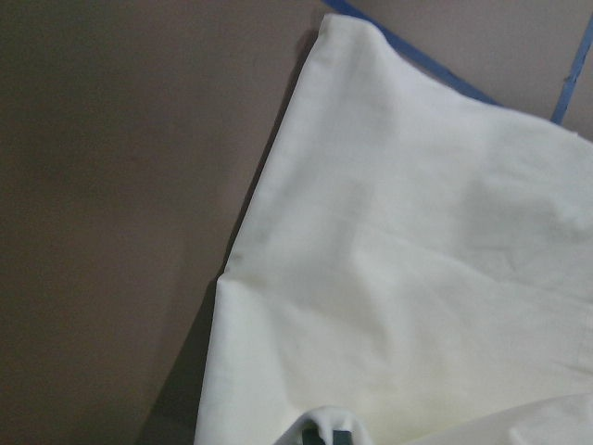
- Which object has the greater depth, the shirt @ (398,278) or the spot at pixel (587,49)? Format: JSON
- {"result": "spot at pixel (587,49)"}
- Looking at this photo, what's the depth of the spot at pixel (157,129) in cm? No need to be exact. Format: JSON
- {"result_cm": 28}
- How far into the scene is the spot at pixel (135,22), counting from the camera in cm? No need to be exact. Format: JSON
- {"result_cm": 28}
